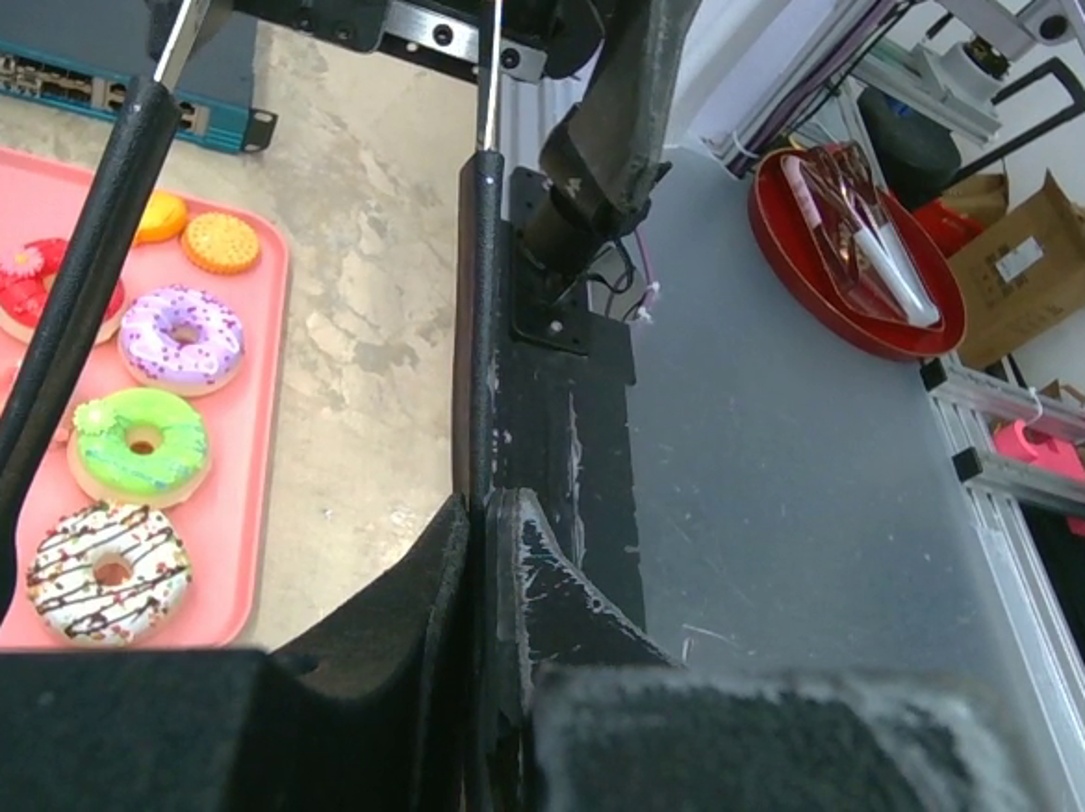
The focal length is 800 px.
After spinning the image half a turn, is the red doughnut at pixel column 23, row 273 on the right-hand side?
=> yes
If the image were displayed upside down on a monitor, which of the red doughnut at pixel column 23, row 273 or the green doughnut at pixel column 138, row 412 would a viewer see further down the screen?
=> the red doughnut
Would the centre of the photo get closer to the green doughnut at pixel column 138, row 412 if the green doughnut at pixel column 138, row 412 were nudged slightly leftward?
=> no
